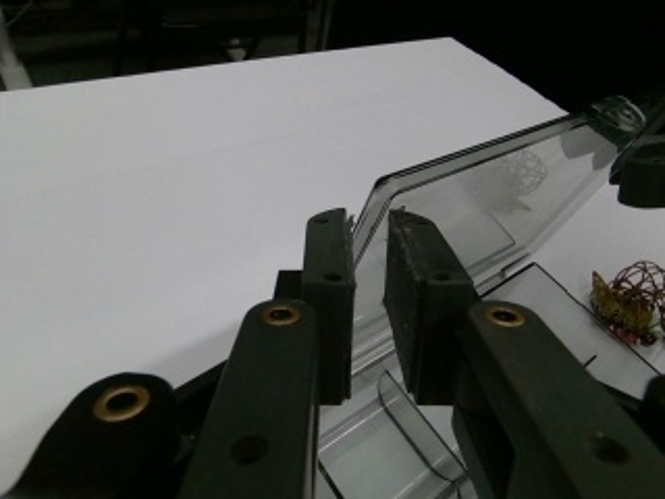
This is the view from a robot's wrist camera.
Query: Say whether the spot at pixel (223, 267) is located less than 20 cm from the camera that shot this.
Result: no
Query: need distance the spot at pixel (377, 416) to the spot at pixel (21, 152)
Reply in plain English.
Result: That's roughly 29.1 cm.
Query: Tell me the distance from the viewpoint to the spot at pixel (208, 277). Reply in plain English.
Result: The depth is 27.3 cm.
Query: If I'm looking through this camera, how far away is the spot at pixel (377, 416)? Reply in plain English.
Result: About 23.4 cm.
Query: Could you estimate how far the spot at pixel (231, 221) is from the camera? Reply in plain English.
Result: Approximately 30.7 cm.
Query: Give the depth of the spot at pixel (21, 152) relative to the camera. Reply in plain English.
Result: That's 30.8 cm.
Query: If I'm looking through this camera, how far away is the spot at pixel (206, 323)? Reply in plain English.
Result: Roughly 25.2 cm from the viewpoint.
Query: What depth would a depth sensor at the camera report for the spot at pixel (235, 104)? Reply in plain English.
Result: Close to 40.1 cm.
